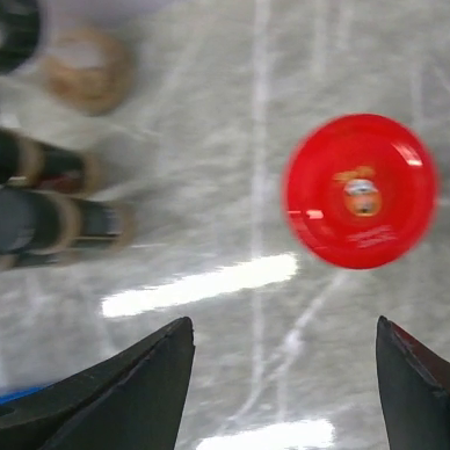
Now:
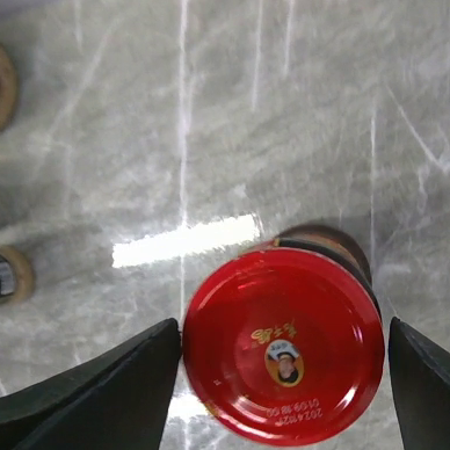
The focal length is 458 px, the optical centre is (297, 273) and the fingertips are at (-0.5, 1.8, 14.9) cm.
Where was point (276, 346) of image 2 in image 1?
[356, 184]
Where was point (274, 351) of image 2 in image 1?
[353, 189]
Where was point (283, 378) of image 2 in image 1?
[365, 210]
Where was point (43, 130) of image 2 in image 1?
[147, 105]
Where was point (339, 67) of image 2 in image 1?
[386, 41]
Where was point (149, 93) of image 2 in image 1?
[232, 71]
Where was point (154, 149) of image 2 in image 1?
[235, 114]
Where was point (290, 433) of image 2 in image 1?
[367, 253]
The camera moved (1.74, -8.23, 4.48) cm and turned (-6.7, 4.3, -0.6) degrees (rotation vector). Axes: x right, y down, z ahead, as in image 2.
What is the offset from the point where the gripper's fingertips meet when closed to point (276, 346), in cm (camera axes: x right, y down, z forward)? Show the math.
In image 1: (356, 184)
Lens distortion: small
Without the rotation = (356, 184) rotated by (6.7, -4.3, 0.6) degrees = (324, 128)
Disparity in y = 128 - 346 = -218 px
Pixels from centre = 128 - 273 = -145 px
Depth = (focal length * move down - pixels from centre * move ahead) / disparity = (458 * (-8.23) - (-145) * 4.48) / (-218) = (-3769.34 - (-649.6)) / (-218) = -3119.74 / (-218) = 14.3 cm
Right of the camera = (x - centre x) * depth / focal length = (276 - 297) * 14.3 / 458 = -0.7 cm
Down from the camera = (y - centre y) * depth / focal length = (346 - 273) * 14.3 / 458 = 2.3 cm
From the fingertips = (right, down, depth) - fingertips = (-0.7, 2.3, 14.3) - (-0.5, 1.8, 14.9) = (-0.2, 0.5, -0.6) cm
Between the fingers? yes
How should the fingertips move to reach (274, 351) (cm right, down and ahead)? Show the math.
In image 1: (353, 189)
Lens distortion: small
Without the rotation = (353, 189) rotated by (6.7, -4.3, 0.6) degrees = (321, 133)
Disparity in y = 133 - 351 = -218 px
Pixels from centre = 133 - 273 = -140 px
Depth = (focal length * move down - pixels from centre * move ahead) / disparity = (458 * (-8.23) - (-140) * 4.48) / (-218) = (-3769.34 - (-627.2)) / (-218) = -3142.14 / (-218) = 14.4 cm
Right of the camera = (x - centre x) * depth / focal length = (274 - 297) * 14.4 / 458 = -0.7 cm
Down from the camera = (y - centre y) * depth / focal length = (351 - 273) * 14.4 / 458 = 2.5 cm
From the fingertips = (right, down, depth) - fingertips = (-0.7, 2.5, 14.4) - (-0.5, 1.8, 14.9) = (-0.2, 0.7, -0.5) cm
Between the fingers? yes
